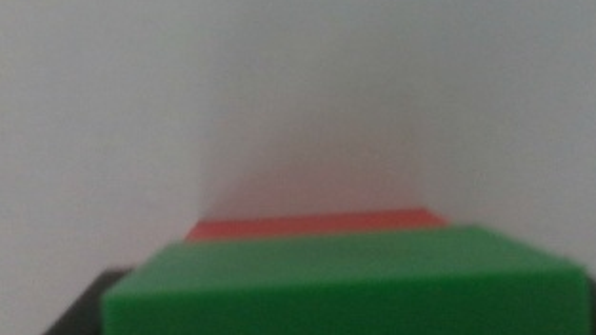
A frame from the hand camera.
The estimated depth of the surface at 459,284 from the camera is 10.0 cm.
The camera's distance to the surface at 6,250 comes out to 18.3 cm.
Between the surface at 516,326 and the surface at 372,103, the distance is 8.9 cm.
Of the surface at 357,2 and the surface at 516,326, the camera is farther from the surface at 357,2.
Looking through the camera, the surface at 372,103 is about 18.2 cm away.
